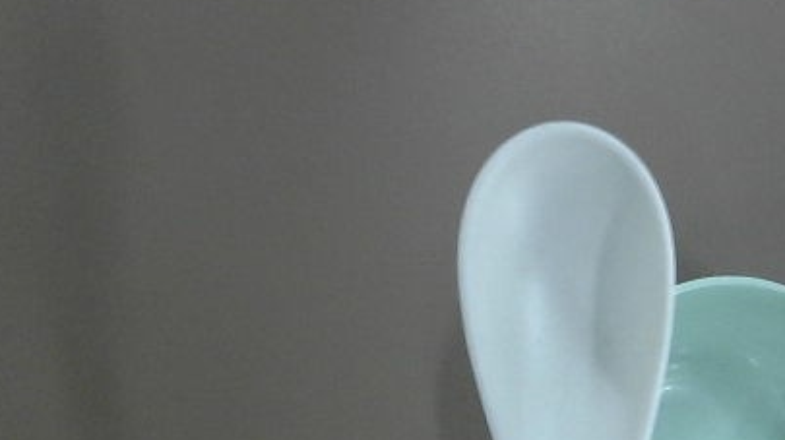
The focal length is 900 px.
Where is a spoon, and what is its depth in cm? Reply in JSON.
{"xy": [563, 237], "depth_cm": 20.4}
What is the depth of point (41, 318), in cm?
32.5
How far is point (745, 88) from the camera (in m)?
0.404
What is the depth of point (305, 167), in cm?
35.6
